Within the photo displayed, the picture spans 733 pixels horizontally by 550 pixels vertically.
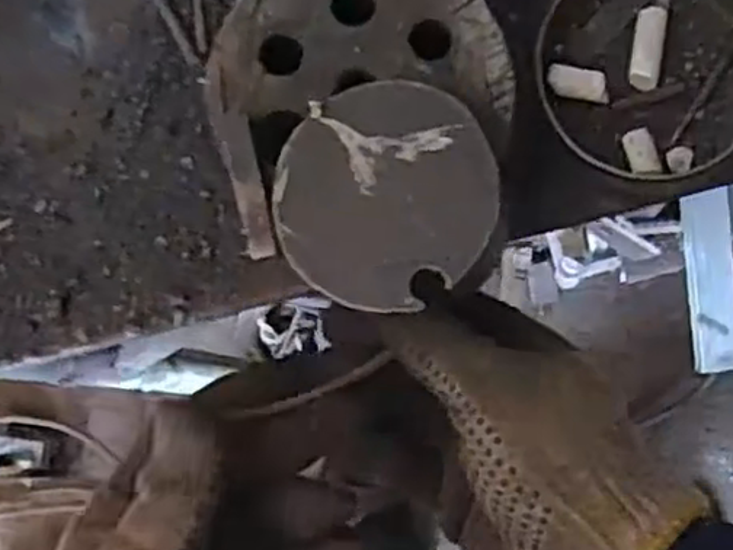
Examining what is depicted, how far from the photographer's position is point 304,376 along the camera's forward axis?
342 millimetres

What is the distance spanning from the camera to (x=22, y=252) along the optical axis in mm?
394

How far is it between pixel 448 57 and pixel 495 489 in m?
0.154

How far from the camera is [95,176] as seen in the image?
39.6 cm

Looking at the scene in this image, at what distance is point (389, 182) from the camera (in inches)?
11.61

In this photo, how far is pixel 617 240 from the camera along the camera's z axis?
42.53 inches

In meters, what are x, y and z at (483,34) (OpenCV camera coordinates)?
(0.043, -0.086, 0.331)

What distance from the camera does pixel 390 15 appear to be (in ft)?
1.108

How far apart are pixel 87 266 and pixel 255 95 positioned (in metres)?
0.103

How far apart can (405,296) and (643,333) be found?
0.976 metres

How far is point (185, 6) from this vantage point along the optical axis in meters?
0.399

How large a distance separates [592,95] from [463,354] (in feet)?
0.404

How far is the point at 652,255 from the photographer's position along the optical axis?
1.052m

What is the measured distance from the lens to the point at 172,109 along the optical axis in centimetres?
39.5

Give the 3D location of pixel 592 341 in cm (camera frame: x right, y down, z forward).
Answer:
(31.2, 9.0, 121.7)

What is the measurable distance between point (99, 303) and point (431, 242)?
155 millimetres

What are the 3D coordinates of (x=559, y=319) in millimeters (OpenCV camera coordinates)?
(265, 60, 1218)

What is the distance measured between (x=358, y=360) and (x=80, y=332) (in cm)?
11.4
